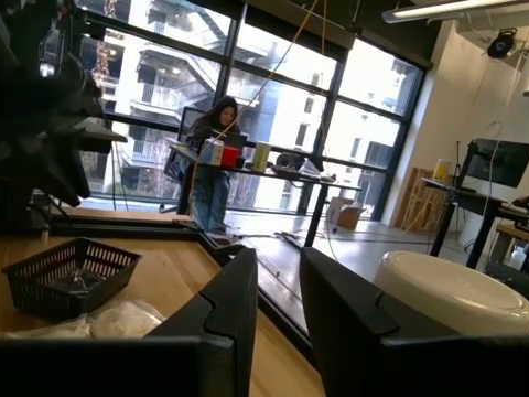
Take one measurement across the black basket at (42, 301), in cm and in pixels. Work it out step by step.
Real size: about 16.9 cm
Edges: (13, 303), (134, 253)
Size in the image = sqrt((134 - 13)^2 + (303 - 253)^2) = 131 px
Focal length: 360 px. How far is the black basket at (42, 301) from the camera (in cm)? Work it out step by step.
Depth = focal length * real size / size in the image = 360 * 16.9 / 131 = 46.4 cm
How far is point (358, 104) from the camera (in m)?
4.412
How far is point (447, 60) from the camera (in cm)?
444.3
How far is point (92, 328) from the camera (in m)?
0.420
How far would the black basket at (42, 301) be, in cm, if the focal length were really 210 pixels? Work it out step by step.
Depth = focal length * real size / size in the image = 210 * 16.9 / 131 = 27.1 cm
